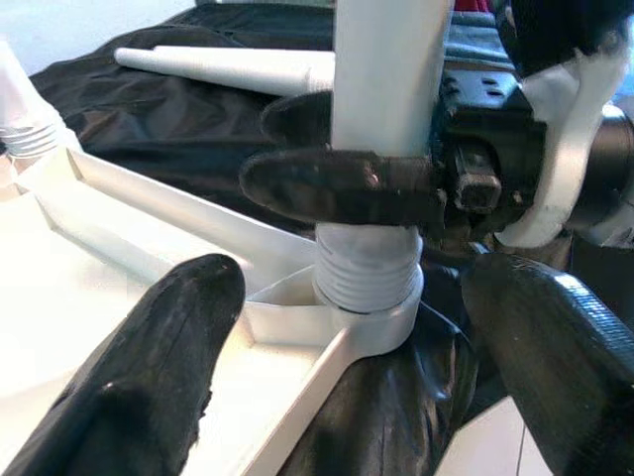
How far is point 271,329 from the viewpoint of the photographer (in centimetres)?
19.2

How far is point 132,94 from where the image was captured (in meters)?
0.459

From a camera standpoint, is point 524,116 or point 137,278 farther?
point 137,278

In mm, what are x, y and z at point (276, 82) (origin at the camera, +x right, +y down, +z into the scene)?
(-46, -163, 416)

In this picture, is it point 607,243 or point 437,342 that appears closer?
point 607,243

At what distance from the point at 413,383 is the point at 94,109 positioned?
17.03 inches

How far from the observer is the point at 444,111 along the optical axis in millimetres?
134

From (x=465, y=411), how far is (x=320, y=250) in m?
0.104

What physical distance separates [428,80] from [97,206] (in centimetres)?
24.0

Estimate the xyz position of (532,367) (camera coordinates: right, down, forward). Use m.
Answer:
(0.040, 0.024, 0.075)

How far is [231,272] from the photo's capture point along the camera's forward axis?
3.68 inches

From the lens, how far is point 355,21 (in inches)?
4.80

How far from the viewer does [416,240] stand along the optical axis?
6.92 inches

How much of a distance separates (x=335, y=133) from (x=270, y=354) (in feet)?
0.348

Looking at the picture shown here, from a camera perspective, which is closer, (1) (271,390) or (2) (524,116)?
(2) (524,116)

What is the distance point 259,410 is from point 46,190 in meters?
0.233

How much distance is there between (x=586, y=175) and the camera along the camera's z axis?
0.427 ft

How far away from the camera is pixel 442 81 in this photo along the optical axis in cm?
14.4

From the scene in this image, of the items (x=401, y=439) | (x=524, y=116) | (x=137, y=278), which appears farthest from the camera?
(x=137, y=278)

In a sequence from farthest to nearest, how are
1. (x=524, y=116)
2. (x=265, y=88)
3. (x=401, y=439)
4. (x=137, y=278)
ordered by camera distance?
(x=265, y=88)
(x=137, y=278)
(x=401, y=439)
(x=524, y=116)

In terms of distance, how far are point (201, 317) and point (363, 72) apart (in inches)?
3.68

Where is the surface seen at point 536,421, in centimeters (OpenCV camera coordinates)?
(4.0, 3.4, 7.3)

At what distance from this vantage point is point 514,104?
0.129 metres
